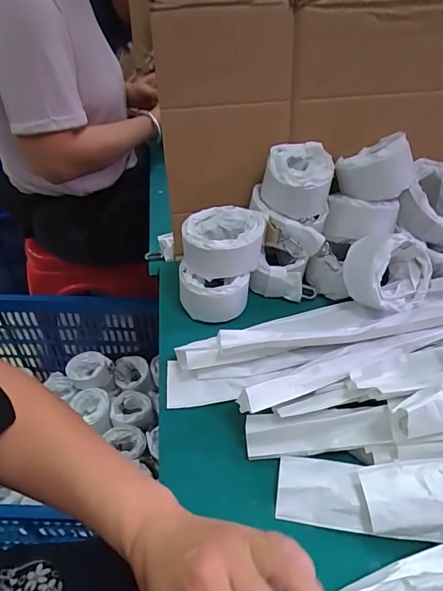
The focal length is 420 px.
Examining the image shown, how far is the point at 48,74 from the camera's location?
74.6cm

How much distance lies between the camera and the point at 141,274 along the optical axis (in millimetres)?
1024

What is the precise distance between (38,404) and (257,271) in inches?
11.51

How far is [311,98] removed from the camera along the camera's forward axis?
0.521 metres

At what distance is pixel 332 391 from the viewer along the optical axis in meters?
0.408

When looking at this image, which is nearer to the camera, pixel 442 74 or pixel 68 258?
pixel 442 74

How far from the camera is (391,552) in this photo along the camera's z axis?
0.339 m

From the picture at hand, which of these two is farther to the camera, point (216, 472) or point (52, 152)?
point (52, 152)

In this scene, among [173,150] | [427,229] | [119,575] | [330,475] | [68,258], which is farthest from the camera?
[68,258]

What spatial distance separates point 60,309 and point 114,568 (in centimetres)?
67.6

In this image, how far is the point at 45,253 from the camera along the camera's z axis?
1.024 metres

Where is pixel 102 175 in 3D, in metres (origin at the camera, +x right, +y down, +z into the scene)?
(-0.233, -0.234, 0.822)

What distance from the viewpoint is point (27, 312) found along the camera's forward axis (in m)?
1.049

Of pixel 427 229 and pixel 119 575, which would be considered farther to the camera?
pixel 427 229

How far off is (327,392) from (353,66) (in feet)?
1.275

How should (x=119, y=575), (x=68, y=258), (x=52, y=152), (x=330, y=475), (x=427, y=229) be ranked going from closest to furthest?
(x=330, y=475), (x=119, y=575), (x=427, y=229), (x=52, y=152), (x=68, y=258)

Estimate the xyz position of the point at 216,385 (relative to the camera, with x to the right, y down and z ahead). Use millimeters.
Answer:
(-6, 97, 453)

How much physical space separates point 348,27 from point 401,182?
18.5 cm

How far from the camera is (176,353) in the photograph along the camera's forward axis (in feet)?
1.534

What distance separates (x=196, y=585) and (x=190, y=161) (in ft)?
2.364

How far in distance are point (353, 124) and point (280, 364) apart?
1.181 ft

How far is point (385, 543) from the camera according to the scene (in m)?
0.346

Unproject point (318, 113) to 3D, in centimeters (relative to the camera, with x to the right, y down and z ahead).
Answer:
(12.7, -23.6, 54.9)
